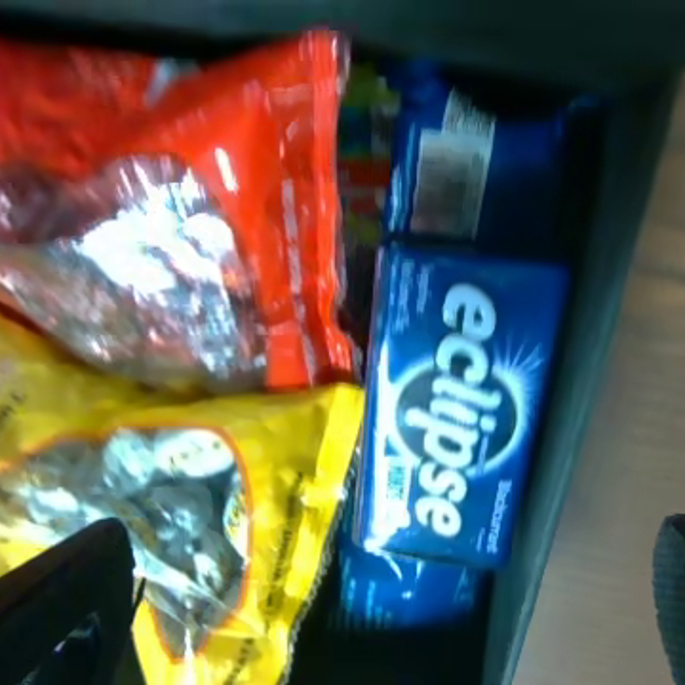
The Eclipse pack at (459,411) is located 0.048 meters from the end effector's fingertips.
